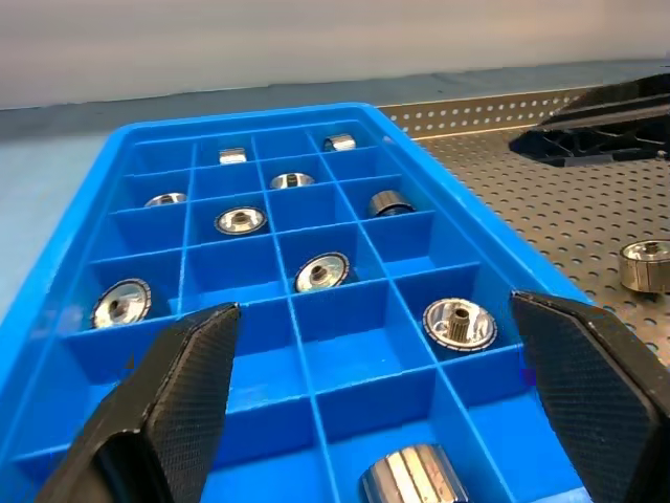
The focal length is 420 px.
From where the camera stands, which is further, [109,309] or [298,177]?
[298,177]

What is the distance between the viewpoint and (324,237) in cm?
24.9

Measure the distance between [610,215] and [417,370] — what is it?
0.870ft

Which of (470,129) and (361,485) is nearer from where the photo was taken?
(361,485)

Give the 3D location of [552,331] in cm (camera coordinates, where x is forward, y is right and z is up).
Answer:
(8.5, 4.5, -1.6)

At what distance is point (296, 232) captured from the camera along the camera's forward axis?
24.4cm

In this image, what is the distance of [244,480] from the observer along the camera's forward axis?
0.160 m

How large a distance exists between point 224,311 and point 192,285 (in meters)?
0.142

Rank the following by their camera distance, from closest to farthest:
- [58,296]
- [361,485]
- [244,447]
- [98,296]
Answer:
[361,485], [244,447], [58,296], [98,296]

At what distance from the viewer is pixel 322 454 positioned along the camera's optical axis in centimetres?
13.6

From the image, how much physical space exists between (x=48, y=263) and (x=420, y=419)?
184mm

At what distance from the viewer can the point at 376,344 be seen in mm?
216

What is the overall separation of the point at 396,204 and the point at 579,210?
0.176m

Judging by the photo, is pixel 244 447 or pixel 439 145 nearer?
pixel 244 447

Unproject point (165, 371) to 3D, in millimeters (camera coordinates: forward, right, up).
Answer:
(68, -28, -19)

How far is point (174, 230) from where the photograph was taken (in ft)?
0.906

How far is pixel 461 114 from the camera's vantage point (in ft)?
1.544

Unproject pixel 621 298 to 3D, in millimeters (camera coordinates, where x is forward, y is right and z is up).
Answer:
(252, 176, -26)

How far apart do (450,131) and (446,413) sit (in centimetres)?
39.1

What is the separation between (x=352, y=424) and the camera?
169 millimetres

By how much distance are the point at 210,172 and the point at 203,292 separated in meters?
0.113

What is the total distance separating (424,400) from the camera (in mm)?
172

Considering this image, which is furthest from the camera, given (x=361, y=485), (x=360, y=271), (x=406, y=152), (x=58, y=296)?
(x=406, y=152)
